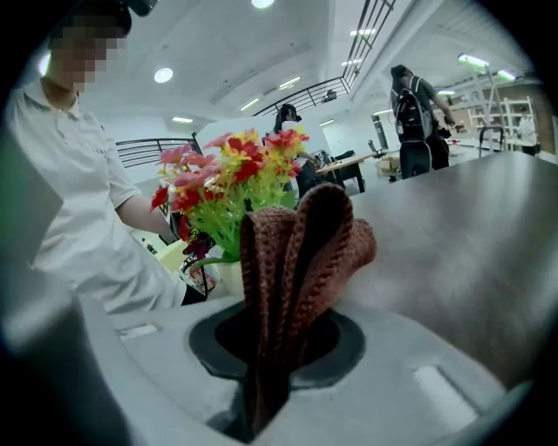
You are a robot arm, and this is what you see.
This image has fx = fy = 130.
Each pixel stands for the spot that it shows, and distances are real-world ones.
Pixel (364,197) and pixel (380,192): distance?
4.5 centimeters

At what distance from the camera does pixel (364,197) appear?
30.3 centimeters

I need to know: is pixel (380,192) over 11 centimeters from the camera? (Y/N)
Y

